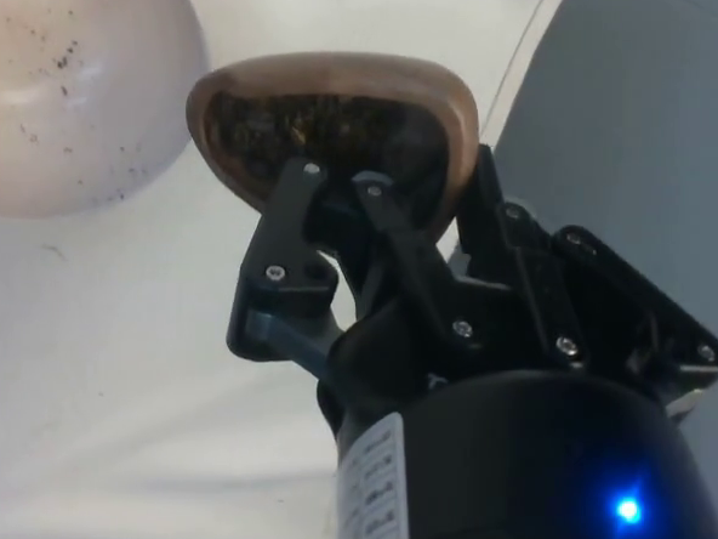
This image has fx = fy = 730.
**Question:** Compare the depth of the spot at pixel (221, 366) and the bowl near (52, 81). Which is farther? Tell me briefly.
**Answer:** The spot at pixel (221, 366) is deeper.

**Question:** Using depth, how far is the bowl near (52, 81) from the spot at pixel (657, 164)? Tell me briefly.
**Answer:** I get 91.9 centimetres.

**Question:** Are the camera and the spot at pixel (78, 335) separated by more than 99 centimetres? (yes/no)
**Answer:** no

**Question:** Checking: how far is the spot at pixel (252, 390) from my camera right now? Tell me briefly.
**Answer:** Roughly 53.8 centimetres.

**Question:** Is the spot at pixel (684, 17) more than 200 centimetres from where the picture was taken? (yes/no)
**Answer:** no

